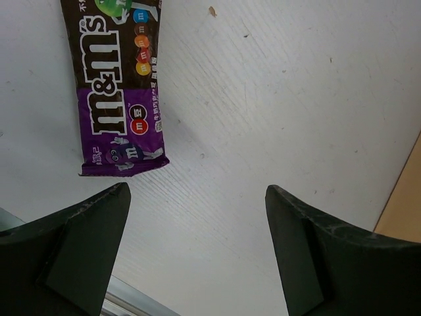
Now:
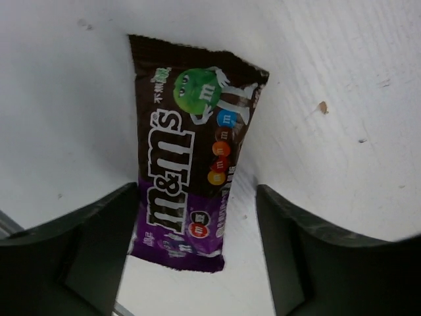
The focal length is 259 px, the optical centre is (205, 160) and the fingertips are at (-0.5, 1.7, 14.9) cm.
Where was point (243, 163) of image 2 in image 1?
[164, 67]
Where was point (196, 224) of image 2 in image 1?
[136, 120]
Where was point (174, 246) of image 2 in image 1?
[122, 154]
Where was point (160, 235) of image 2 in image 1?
[107, 144]
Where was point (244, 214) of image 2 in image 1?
[176, 118]
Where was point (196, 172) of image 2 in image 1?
[126, 66]
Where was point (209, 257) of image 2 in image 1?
[154, 157]
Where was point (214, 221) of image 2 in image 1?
[150, 113]
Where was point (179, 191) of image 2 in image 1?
[116, 90]
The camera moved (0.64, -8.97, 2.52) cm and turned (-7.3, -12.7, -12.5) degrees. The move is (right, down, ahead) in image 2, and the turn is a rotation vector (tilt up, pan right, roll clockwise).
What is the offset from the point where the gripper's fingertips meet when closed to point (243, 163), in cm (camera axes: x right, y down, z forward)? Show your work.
Same point in image 1: (164, 67)
Lens distortion: small
Without the rotation = (164, 67) rotated by (7.3, 12.7, 12.5) degrees = (247, 27)
Parallax in y = 27 - 163 = -136 px
Pixels from centre = 27 - 160 = -133 px
Depth = (focal length * move down - pixels from centre * move ahead) / parallax = (259 * (-8.97) - (-133) * 2.52) / (-136) = (-2323.23 - (-335.16)) / (-136) = -1988.07 / (-136) = 14.6 cm
Right of the camera = (x - centre x) * depth / focal length = (243 - 205) * 14.6 / 259 = 2.1 cm
Down from the camera = (y - centre y) * depth / focal length = (163 - 160) * 14.6 / 259 = 0.2 cm
Offset = (right, down, depth) - fingertips = (2.1, 0.2, 14.6) - (-0.5, 1.7, 14.9) = (2.6, -1.5, -0.3) cm
If I closed now, would that point be between the fingertips? maybe
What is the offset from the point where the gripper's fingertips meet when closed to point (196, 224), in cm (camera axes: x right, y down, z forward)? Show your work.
Same point in image 1: (136, 120)
Lens distortion: small
Without the rotation = (136, 120) rotated by (7.3, 12.7, 12.5) degrees = (207, 79)
Parallax in y = 79 - 224 = -145 px
Pixels from centre = 79 - 160 = -81 px
Depth = (focal length * move down - pixels from centre * move ahead) / parallax = (259 * (-8.97) - (-81) * 2.52) / (-145) = (-2323.23 - (-204.12)) / (-145) = -2119.11 / (-145) = 14.6 cm
Right of the camera = (x - centre x) * depth / focal length = (196 - 205) * 14.6 / 259 = -0.5 cm
Down from the camera = (y - centre y) * depth / focal length = (224 - 160) * 14.6 / 259 = 3.6 cm
Offset = (right, down, depth) - fingertips = (-0.5, 3.6, 14.6) - (-0.5, 1.7, 14.9) = (0.0, 1.9, -0.3) cm
If I closed now, would that point be between the fingertips? yes
